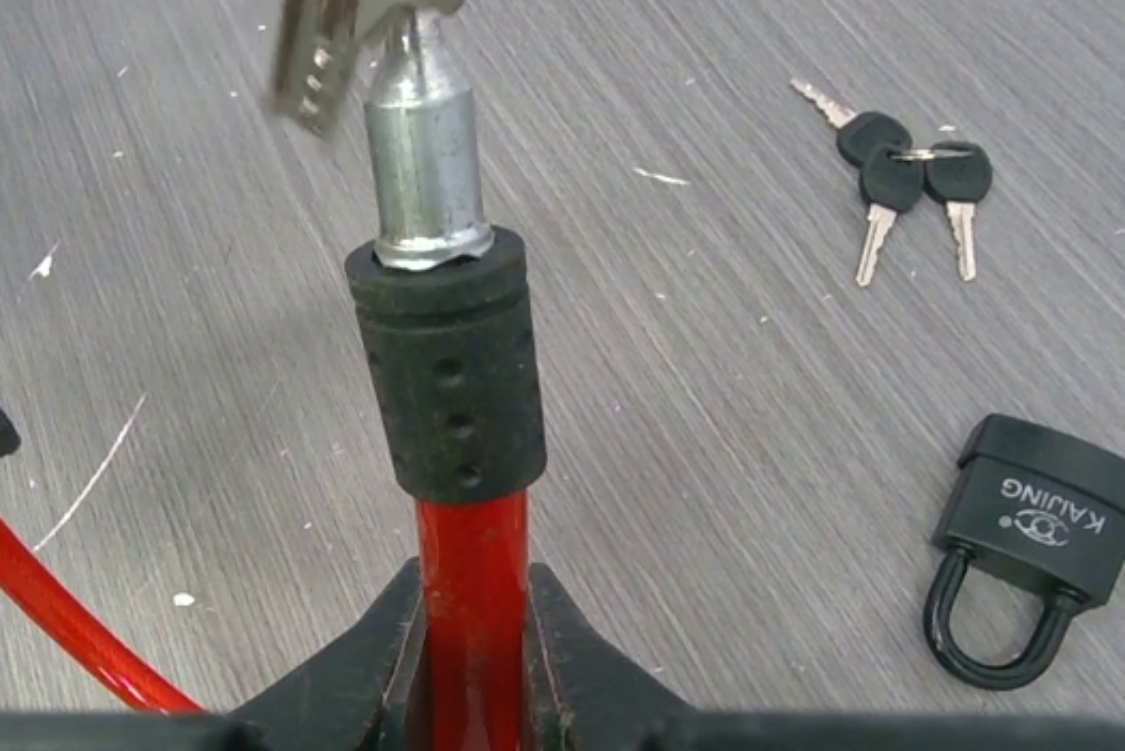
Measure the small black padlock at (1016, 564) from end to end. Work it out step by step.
True size ≈ 8.9 cm
Endpoints: (960, 676), (1079, 439)
Apparent size = sqrt((1079 - 960)^2 + (676 - 439)^2) = 265 px
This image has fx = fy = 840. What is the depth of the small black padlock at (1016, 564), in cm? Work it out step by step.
Depth = focal length * true size / apparent size = 840 * 8.9 / 265 = 28.2 cm
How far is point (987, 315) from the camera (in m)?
0.327
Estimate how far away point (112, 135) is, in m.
0.426
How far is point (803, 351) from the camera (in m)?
0.332
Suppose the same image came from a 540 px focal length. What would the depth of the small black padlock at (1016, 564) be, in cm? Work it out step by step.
Depth = focal length * true size / apparent size = 540 * 8.9 / 265 = 18.1 cm
